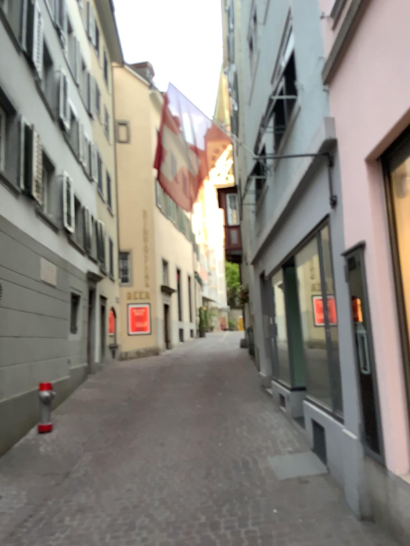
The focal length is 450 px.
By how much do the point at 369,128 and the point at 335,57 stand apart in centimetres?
113

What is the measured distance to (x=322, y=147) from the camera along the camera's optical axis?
4160 mm

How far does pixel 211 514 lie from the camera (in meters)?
3.74

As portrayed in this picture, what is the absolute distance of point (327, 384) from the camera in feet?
14.8

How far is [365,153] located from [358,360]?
1.51 m

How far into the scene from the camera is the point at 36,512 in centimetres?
417

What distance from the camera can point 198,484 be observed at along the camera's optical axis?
4.42 m

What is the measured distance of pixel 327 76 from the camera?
159 inches

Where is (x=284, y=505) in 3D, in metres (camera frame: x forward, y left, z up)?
(3.74, -0.65, -1.96)

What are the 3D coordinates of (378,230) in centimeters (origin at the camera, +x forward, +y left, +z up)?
(307, -118, 28)

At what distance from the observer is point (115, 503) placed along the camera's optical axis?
4211 mm

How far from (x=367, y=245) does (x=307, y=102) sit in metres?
2.04

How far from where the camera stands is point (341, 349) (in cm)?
376

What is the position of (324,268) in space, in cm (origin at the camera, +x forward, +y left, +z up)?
(422, -112, 3)

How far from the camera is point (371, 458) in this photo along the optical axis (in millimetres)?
3191
